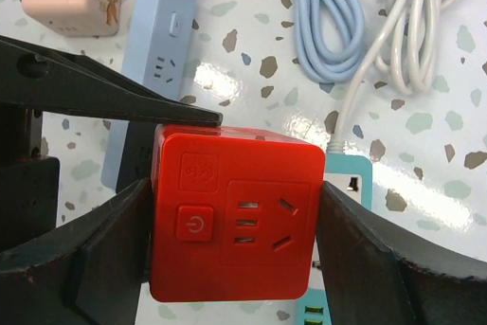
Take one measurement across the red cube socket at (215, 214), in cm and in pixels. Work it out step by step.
Real size ~ 5.7 cm
Edge pixels: (156, 213), (317, 216)
Size in the image = sqrt((317 - 156)**2 + (216 - 213)**2) = 161 px
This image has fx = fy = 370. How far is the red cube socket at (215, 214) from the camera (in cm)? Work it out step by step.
Depth = focal length * real size / size in the image = 370 * 5.7 / 161 = 13.1 cm
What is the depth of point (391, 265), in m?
0.074
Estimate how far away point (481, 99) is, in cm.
28.7
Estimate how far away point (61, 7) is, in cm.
28.6
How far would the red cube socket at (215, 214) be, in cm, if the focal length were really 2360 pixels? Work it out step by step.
Depth = focal length * real size / size in the image = 2360 * 5.7 / 161 = 83.6 cm
